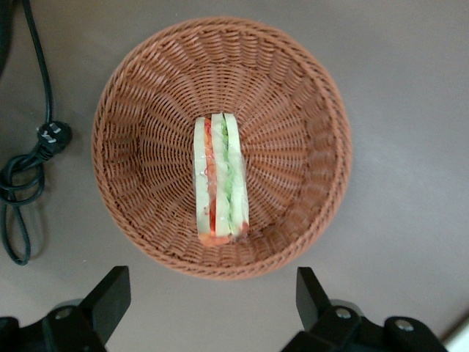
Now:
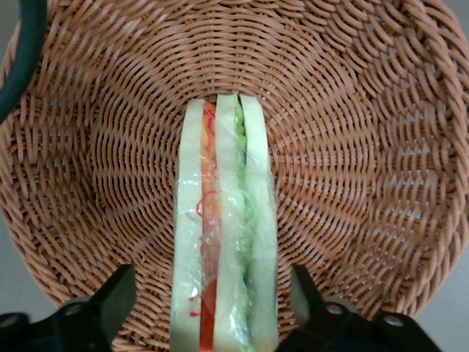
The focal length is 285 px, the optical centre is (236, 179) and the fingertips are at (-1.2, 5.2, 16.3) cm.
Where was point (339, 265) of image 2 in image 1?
[292, 208]
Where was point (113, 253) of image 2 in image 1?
[157, 212]
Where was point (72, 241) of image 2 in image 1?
[134, 204]
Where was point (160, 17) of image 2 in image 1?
[176, 72]
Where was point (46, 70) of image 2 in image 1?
[118, 108]
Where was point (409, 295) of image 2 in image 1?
[321, 214]
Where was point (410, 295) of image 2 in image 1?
[322, 214]
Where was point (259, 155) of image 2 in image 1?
[235, 145]
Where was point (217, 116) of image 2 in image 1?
[212, 126]
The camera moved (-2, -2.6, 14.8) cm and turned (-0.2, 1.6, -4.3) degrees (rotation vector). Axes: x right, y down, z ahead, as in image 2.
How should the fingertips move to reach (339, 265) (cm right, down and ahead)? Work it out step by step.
Same point in image 1: (292, 208)
Lens distortion: small
Without the rotation = (292, 208) rotated by (0.2, -1.6, 4.3) degrees = (281, 211)
Parallax in x = 281 − 339 = -58 px
Pixels from centre = 281 − 236 = 45 px
Depth = (focal length × move right − pixels from centre × move ahead) / parallax = (285 × (-2) − 45 × 14.8) / (-58) = (-570 − 666) / (-58) = -1236 / (-58) = 21.3 cm
Right of the camera = (x − centre x) × depth / focal length = (339 − 236) × 21.3 / 285 = 7.7 cm
Down from the camera = (y − centre y) × depth / focal length = (265 − 179) × 21.3 / 285 = 6.4 cm
From the fingertips = (right, down, depth) − fingertips = (7.7, 6.4, 21.3) − (-1.2, 5.2, 16.3) = (8.9, 1.2, 5.0) cm
Would the fingertips close on that exact spot? no
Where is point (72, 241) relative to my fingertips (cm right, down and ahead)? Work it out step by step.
Same point in image 1: (134, 204)
Lens distortion: small
Without the rotation = (134, 204) rotated by (0.2, -1.6, 4.3) degrees = (123, 195)
Parallax in x = 123 − 72 = 51 px
Pixels from centre = 123 − 236 = -113 px
Depth = (focal length × move right − pixels from centre × move ahead) / parallax = (285 × (-2) − (-113) × 14.8) / 51 = (-570 − (-1672.4)) / 51 = 1102.4 / 51 = 21.6 cm
Right of the camera = (x − centre x) × depth / focal length = (72 − 236) × 21.6 / 285 = -12.4 cm
Down from the camera = (y − centre y) × depth / focal length = (241 − 179) × 21.6 / 285 = 4.7 cm
From the fingertips = (right, down, depth) − fingertips = (-12.4, 4.7, 21.6) − (-1.2, 5.2, 16.3) = (-11.2, -0.5, 5.3) cm
Would the fingertips close on that exact spot? no
